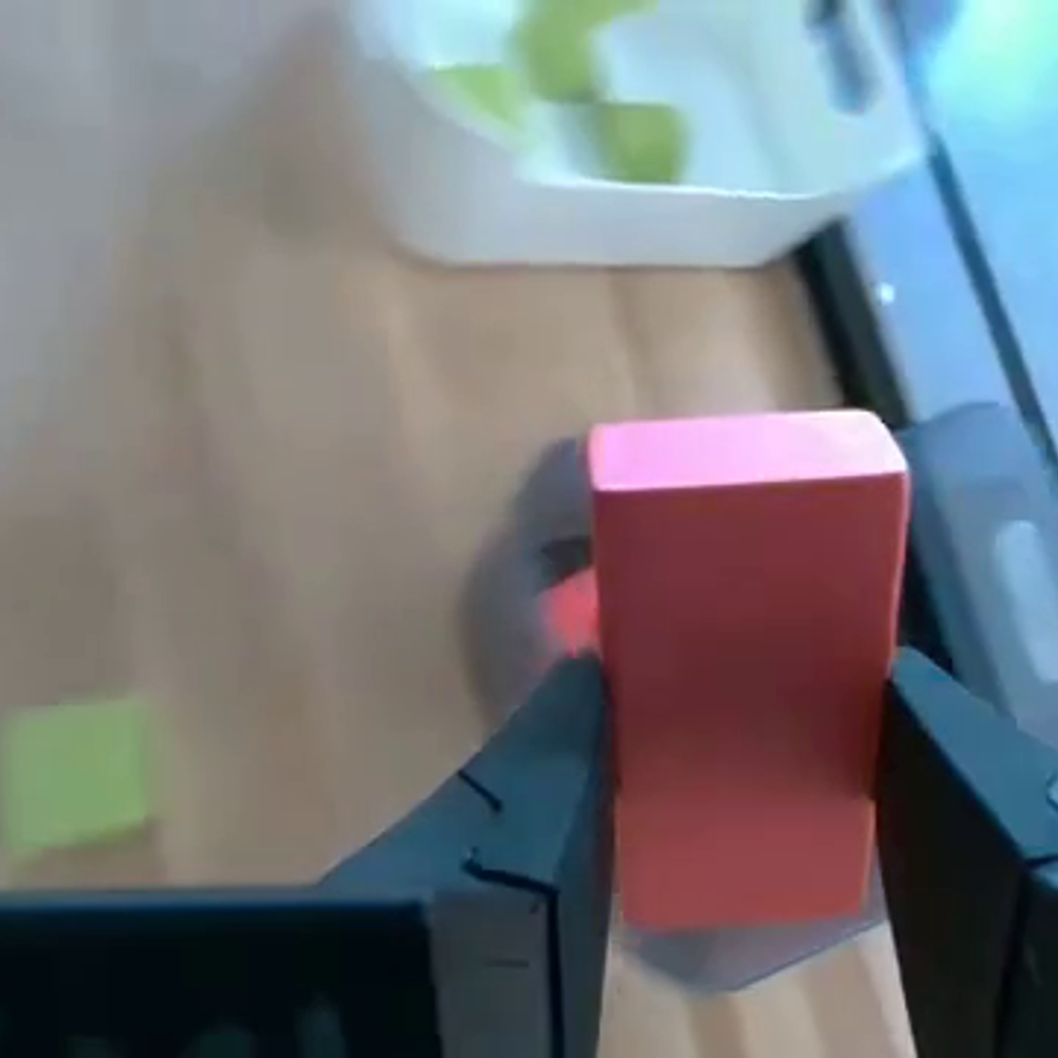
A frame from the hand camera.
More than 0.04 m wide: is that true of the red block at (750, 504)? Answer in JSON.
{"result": false}
